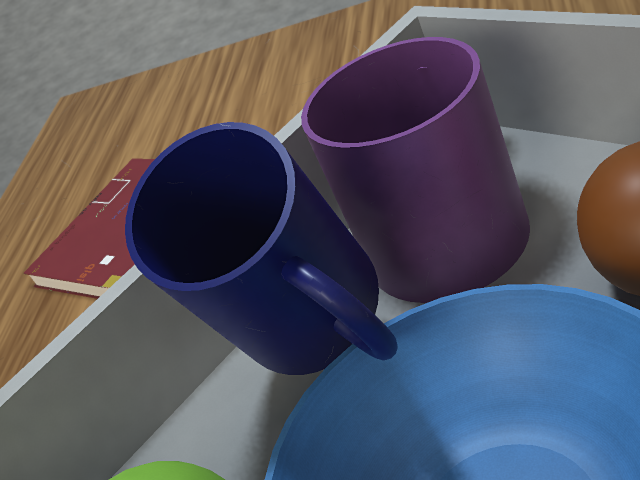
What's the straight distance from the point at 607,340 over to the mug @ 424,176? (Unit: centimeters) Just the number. 10
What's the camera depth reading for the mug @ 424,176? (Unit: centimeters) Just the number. 40
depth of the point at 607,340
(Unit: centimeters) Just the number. 34
